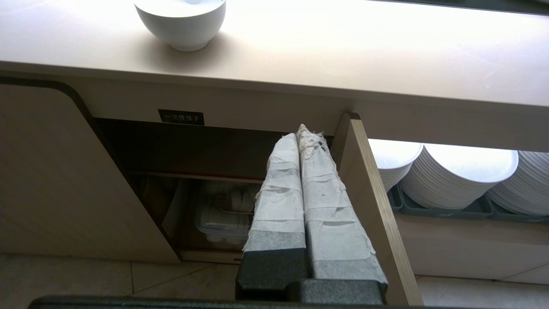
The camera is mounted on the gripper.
Could you estimate how far the open beige wood cabinet at (206, 188) is from the camera? A rough figure will do.
About 918 mm.
Pixel (312, 79) or pixel (124, 198): which one is farther away from the camera?
Pixel (124, 198), I'd say.
Between the open beige wood cabinet at (206, 188) and pixel (458, 282), how far is it? A rough figure will do.
That's roughly 1106 mm.
